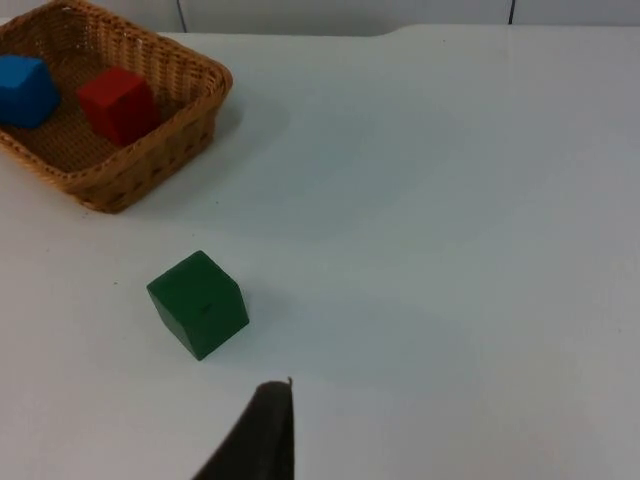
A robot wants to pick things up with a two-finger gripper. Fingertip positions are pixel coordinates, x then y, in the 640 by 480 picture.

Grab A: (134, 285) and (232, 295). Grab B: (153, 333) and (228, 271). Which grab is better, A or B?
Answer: B

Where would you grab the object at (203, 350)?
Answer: [[159, 341], [238, 279]]

